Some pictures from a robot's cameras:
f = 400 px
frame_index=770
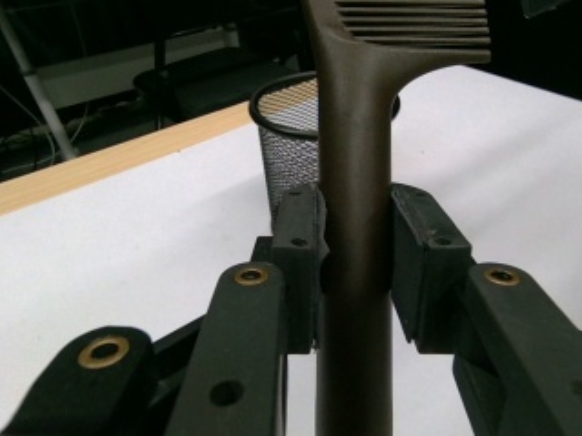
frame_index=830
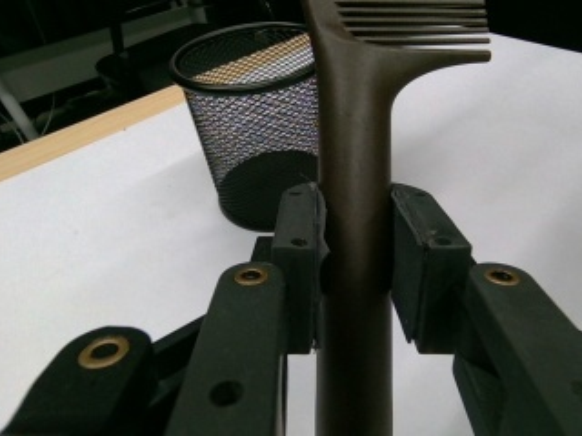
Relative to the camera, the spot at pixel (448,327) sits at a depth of 7.9 centimetres.
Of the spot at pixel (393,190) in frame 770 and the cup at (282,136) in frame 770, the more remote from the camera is the cup at (282,136) in frame 770.
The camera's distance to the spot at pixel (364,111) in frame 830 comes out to 8.6 centimetres.
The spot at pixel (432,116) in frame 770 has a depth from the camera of 41.5 centimetres.
